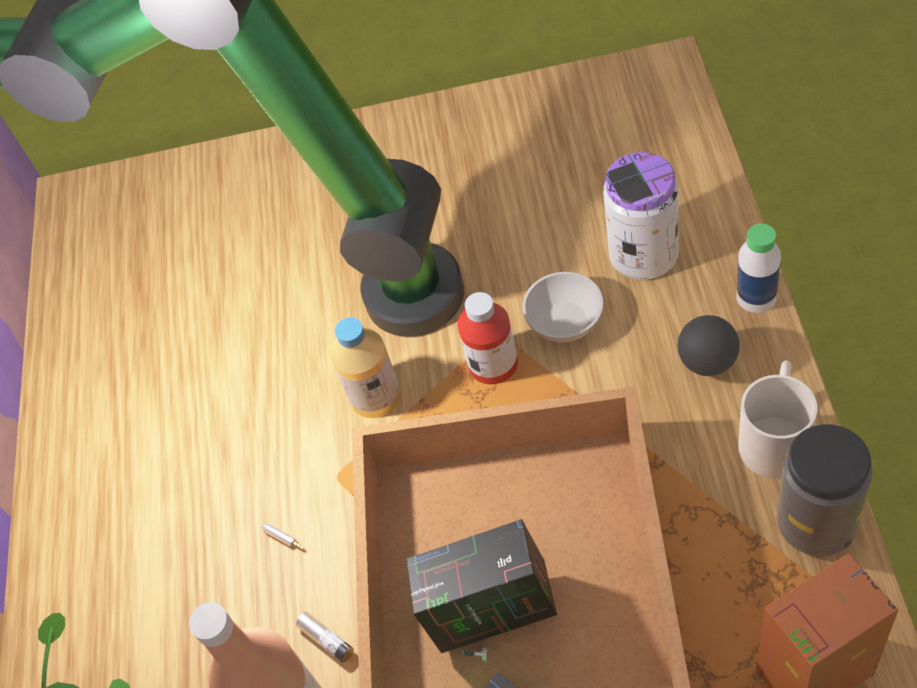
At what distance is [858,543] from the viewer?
1.223 m

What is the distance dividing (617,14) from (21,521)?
1.773 m

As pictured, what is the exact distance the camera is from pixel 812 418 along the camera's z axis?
1212 millimetres

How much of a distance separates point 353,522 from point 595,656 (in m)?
0.299

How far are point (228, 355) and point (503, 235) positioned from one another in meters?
0.364

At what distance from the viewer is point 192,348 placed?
4.882ft

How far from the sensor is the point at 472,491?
1317 mm

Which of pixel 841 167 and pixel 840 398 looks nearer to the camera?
pixel 840 398

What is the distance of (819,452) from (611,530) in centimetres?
23.9

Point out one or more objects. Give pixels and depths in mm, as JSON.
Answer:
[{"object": "jar", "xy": [642, 215], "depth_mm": 1340}, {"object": "bottle", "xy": [364, 369], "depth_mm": 1314}]

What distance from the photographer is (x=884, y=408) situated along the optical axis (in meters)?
2.037

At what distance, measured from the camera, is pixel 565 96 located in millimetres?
1624

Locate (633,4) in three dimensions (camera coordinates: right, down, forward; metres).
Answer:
(0.379, -0.737, 2.665)

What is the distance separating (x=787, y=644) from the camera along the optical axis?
1030 mm

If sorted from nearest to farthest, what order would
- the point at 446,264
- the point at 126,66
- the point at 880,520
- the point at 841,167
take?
1. the point at 446,264
2. the point at 880,520
3. the point at 841,167
4. the point at 126,66

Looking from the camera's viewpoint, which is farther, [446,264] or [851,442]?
[446,264]

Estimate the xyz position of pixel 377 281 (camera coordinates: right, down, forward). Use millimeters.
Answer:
(-96, -74, 1456)

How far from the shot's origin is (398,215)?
131.1 centimetres
